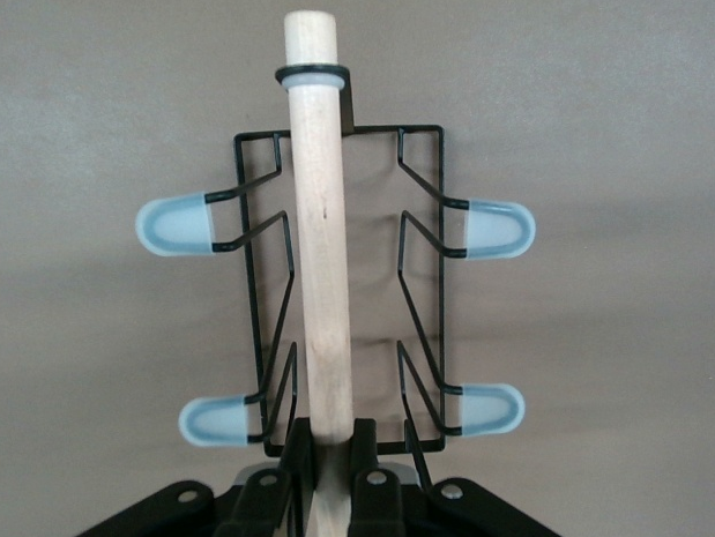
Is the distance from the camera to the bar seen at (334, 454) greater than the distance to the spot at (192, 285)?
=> No
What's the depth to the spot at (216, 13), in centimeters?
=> Close to 27.0 centimeters.
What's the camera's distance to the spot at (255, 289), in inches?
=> It's 12.0 inches away.
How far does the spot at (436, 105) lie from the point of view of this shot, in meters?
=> Approximately 0.279 meters.
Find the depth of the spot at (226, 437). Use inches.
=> About 6.4 inches from the camera.
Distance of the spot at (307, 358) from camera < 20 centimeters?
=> Yes
